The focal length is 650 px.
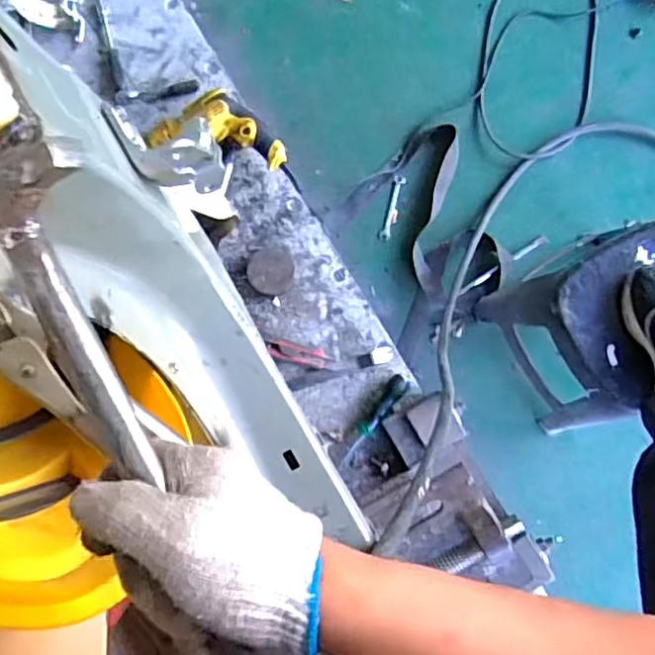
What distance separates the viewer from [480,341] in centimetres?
160.0

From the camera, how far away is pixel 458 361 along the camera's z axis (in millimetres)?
1628

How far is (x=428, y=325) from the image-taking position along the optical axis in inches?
63.04

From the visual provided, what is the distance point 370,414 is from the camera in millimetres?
1085

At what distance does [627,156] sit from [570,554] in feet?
3.21

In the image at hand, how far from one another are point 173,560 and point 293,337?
830 mm

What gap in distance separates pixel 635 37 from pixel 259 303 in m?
1.24

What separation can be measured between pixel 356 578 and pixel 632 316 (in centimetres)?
95.5

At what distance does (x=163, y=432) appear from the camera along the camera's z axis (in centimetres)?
38.3

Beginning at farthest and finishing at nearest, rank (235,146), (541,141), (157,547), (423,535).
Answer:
(541,141), (235,146), (423,535), (157,547)

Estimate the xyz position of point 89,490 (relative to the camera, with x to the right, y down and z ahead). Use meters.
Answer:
(-0.117, 0.080, 0.318)

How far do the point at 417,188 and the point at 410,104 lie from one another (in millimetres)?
237

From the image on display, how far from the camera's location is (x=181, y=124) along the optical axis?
1.10 m

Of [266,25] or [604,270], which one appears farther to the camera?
[266,25]

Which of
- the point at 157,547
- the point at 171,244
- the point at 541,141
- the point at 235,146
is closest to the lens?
the point at 157,547

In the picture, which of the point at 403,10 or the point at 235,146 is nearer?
the point at 235,146

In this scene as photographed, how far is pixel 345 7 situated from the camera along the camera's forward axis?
5.532 feet

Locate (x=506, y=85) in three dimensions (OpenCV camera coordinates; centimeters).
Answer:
(45.6, -61.8, 165.3)

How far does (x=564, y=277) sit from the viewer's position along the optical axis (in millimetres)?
1114

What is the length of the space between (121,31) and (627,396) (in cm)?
111.4

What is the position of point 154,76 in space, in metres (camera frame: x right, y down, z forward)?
(-0.312, -0.454, 1.170)

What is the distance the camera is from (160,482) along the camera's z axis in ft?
1.07

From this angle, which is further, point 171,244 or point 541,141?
point 541,141
